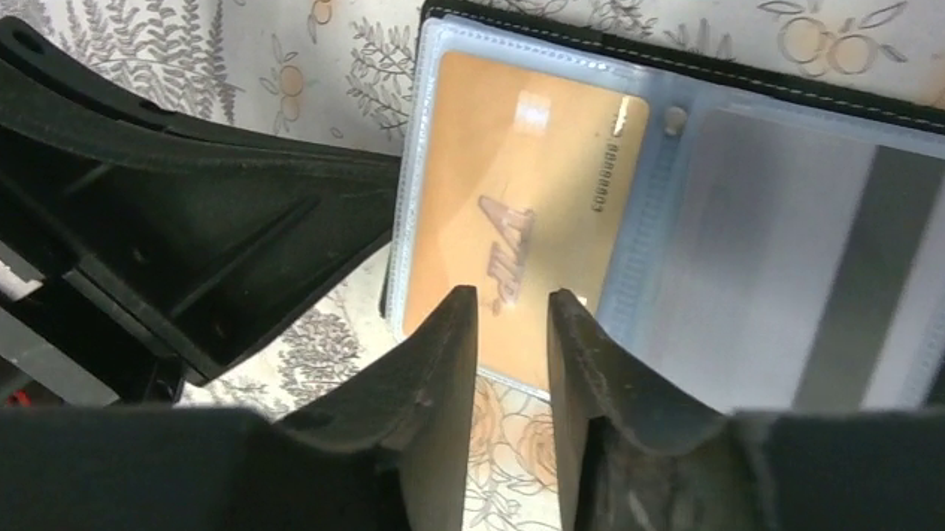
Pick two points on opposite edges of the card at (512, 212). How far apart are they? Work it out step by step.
True span ~ 7.8 cm
Edge pixels: (479, 348), (547, 75)
Span in the image = sqrt((547 - 479)**2 + (348 - 75)**2) = 281 px
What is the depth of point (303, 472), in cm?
4.4
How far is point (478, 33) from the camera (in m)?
0.160
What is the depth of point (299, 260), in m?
0.185
